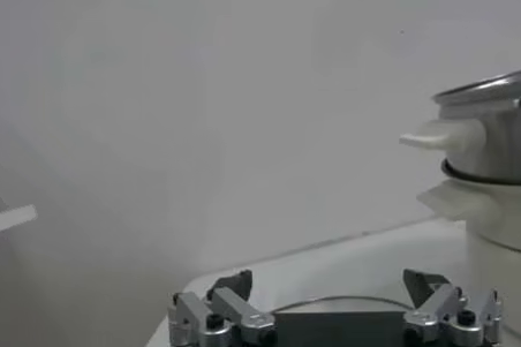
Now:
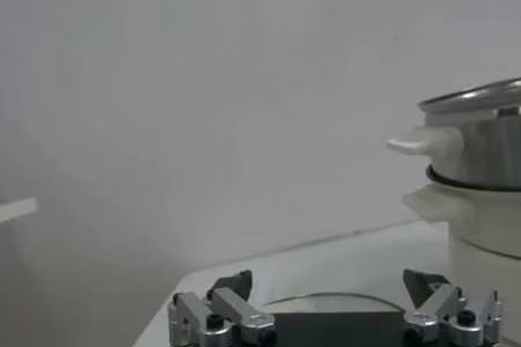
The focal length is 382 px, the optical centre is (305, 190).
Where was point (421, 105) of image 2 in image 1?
[435, 98]
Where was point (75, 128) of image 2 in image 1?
[74, 133]
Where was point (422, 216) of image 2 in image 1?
[440, 214]
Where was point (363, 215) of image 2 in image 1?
[371, 214]
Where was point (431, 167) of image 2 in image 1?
[447, 162]
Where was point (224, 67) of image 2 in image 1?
[225, 66]
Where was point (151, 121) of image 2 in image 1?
[152, 124]
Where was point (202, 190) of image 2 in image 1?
[205, 194]
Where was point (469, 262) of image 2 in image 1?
[492, 262]
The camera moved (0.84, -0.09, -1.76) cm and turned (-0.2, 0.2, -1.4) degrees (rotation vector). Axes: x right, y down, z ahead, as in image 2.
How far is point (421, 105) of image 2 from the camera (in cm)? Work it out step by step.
Same point in image 1: (435, 98)
Lens distortion: small
Corrected for the turn = (435, 98) rotated by (0.2, -0.2, 1.4) degrees = (436, 100)
Parallax in x = 436 - 421 = 15 px
Pixels from centre = 436 - 305 = 131 px
Depth = (focal length * move right - pixels from centre * move ahead) / parallax = (382 * 0.84 - 131 * (-1.76)) / 15 = (320.88 - (-230.56)) / 15 = 551.44 / 15 = 36.8 cm
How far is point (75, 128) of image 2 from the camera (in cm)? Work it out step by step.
Same point in image 1: (74, 133)
Lens distortion: small
Corrected for the turn = (74, 133) rotated by (0.2, -0.2, 1.4) degrees = (74, 126)
Parallax in y = 126 - 128 = -2 px, too small to triangulate
Estimated depth: about 66.6 cm
